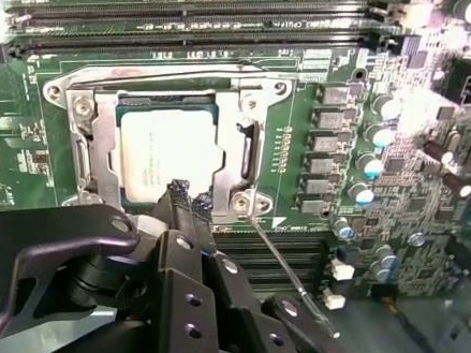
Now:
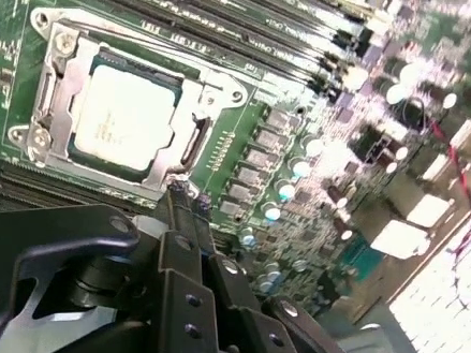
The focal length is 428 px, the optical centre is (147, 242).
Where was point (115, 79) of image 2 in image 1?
[144, 121]
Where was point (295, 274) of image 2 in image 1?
[414, 249]
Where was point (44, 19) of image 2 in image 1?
[57, 91]
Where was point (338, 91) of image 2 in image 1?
[399, 38]
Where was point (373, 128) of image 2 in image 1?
[460, 59]
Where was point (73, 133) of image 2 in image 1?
[122, 188]
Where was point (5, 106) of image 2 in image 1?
[50, 185]
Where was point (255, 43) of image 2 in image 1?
[281, 24]
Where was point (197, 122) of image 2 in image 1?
[246, 131]
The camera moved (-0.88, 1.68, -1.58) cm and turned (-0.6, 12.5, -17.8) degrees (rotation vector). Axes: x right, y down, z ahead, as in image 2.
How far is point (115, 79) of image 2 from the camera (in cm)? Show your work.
Match in image 1: (144, 121)
Lens distortion: small
Corrected for the turn = (144, 121) rotated by (0.6, -12.5, 17.8) degrees = (90, 105)
Disparity in y = 105 - 79 = 26 px
Pixels from centre = 105 - 242 = -137 px
Depth = (focal length · move down - pixels from centre · move ahead) / disparity = (428 · 1.68 - (-137) · (-1.58)) / 26 = (719.04 - 216.46) / 26 = 502.58 / 26 = 19.3 cm
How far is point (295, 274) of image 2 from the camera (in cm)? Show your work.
Match in image 1: (414, 249)
Lens distortion: small
Corrected for the turn = (414, 249) rotated by (0.6, -12.5, 17.8) degrees = (287, 304)
Disparity in y = 304 - 274 = 30 px
Pixels from centre = 304 - 242 = 62 px
Depth = (focal length · move down - pixels from centre · move ahead) / disparity = (428 · 1.68 - 62 · (-1.58)) / 30 = (719.04 - (-97.96)) / 30 = 817 / 30 = 27.2 cm
